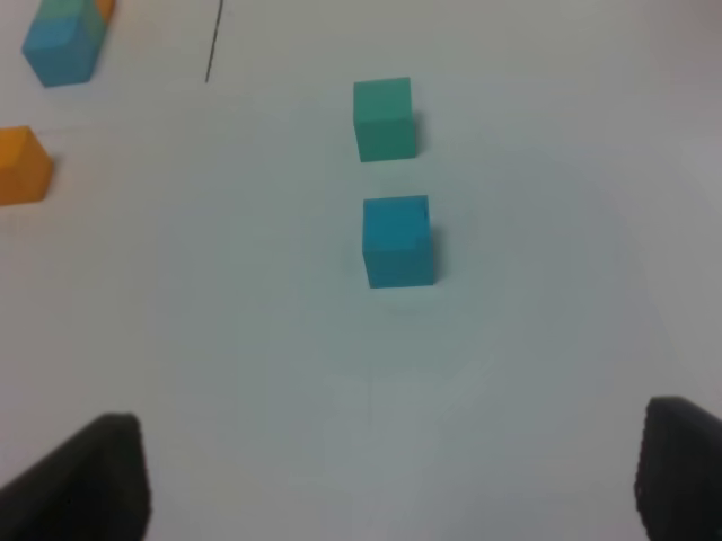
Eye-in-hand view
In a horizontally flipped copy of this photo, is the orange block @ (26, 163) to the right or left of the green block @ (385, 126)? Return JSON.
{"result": "right"}
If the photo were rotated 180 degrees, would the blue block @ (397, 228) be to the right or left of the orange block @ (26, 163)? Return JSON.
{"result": "left"}
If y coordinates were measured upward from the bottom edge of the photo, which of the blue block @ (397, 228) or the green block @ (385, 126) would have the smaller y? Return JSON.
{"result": "the blue block"}
